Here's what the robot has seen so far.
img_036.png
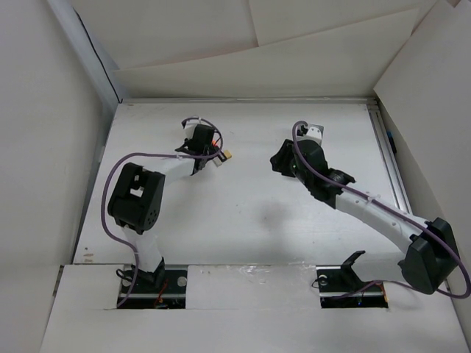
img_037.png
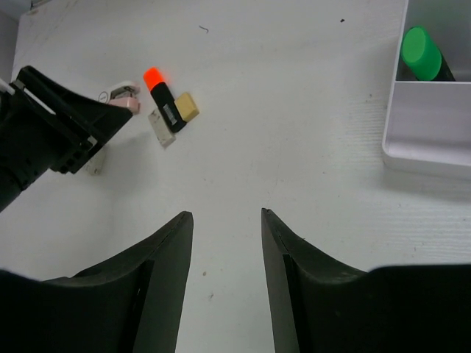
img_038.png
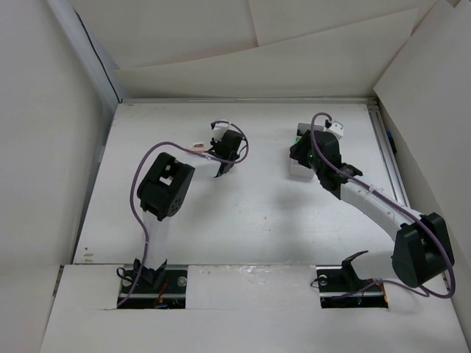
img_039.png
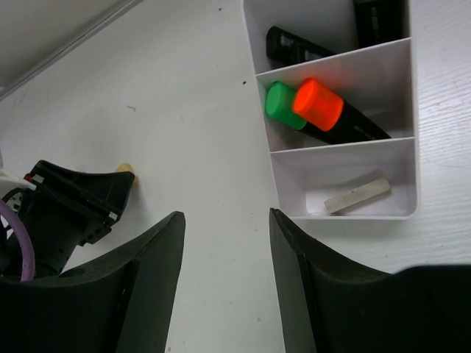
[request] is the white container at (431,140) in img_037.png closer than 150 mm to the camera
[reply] Nope
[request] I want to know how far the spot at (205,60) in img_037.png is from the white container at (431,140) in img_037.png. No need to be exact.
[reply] Close to 283 mm.
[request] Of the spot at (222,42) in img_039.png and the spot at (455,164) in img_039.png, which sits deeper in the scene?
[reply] I'd go with the spot at (222,42) in img_039.png.
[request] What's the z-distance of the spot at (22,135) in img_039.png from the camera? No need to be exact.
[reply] Looks like 566 mm.
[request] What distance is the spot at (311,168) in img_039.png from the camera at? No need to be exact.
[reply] The spot at (311,168) in img_039.png sits about 268 mm away.
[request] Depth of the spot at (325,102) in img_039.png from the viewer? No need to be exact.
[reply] 204 mm or so.
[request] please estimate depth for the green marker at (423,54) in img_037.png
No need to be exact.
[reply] It's about 179 mm away.
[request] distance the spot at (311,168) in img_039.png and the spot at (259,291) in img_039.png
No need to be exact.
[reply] Around 138 mm, point to point.
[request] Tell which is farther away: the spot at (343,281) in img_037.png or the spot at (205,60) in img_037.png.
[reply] The spot at (205,60) in img_037.png is further away.
